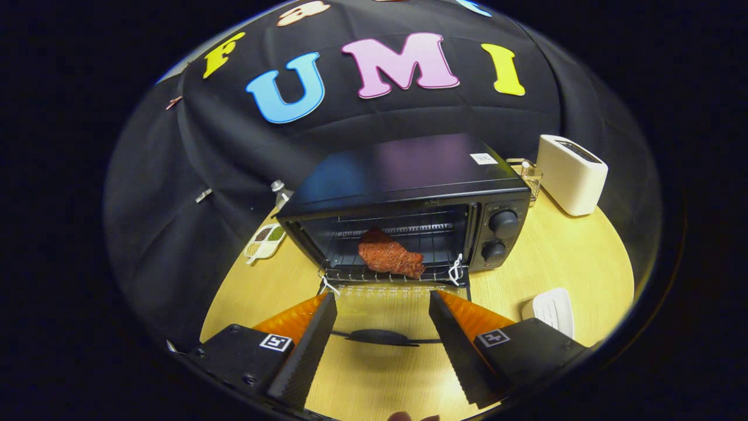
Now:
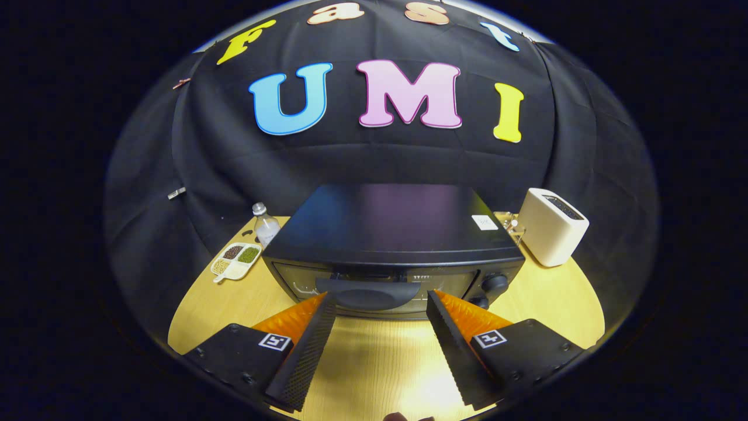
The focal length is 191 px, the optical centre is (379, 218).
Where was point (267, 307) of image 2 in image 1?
[294, 279]
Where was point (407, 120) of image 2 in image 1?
[404, 86]
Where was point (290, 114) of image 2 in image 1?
[292, 102]
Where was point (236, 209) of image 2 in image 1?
[263, 197]
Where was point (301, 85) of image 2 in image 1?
[294, 75]
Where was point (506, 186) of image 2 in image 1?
[522, 139]
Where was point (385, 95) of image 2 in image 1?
[377, 68]
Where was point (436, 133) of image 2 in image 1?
[436, 93]
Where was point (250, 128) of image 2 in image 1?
[258, 122]
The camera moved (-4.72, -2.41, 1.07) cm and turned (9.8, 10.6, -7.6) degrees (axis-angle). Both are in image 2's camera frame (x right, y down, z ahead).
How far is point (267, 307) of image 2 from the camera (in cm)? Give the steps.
Same point in image 1: (294, 279)
Lens distortion: too large to triangulate
Depth ≈ 30.0 cm
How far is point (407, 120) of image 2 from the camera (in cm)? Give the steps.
Same point in image 1: (404, 86)
Lens distortion: too large to triangulate
Depth ≈ 58.2 cm
